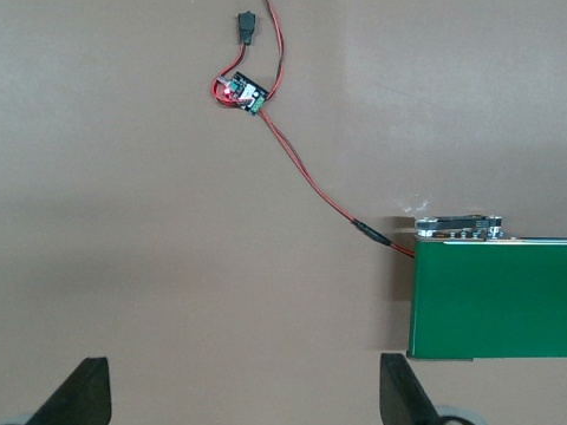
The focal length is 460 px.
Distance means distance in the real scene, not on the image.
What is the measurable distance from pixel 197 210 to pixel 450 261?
32.5 centimetres

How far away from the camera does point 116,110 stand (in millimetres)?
572

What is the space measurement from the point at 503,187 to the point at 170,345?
502 mm

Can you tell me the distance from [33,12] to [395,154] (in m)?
0.490

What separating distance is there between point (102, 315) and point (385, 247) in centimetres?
39.4

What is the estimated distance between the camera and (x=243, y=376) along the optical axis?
2.114 feet

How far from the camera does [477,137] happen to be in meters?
0.608

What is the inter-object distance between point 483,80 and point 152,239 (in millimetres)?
483

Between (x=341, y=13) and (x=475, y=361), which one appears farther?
(x=475, y=361)

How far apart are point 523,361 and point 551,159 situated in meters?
0.291

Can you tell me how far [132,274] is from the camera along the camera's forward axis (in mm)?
610

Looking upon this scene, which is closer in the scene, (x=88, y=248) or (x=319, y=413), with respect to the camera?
(x=88, y=248)

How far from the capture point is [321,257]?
62.3cm

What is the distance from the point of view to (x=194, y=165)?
0.591m

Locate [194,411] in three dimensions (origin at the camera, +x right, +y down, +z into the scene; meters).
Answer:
(-0.125, 0.278, 0.648)

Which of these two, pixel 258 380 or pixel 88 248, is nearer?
pixel 88 248

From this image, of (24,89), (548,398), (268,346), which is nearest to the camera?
(24,89)

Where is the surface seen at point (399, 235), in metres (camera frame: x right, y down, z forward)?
(0.158, 0.031, 0.625)

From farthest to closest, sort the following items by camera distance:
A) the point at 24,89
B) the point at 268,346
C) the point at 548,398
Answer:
the point at 548,398
the point at 268,346
the point at 24,89

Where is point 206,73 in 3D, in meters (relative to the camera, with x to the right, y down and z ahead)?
(-0.098, -0.176, 0.572)

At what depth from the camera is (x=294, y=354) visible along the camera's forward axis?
0.644 m

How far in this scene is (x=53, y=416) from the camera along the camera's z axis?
115 millimetres

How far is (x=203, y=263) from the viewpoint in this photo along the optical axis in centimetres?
61.4
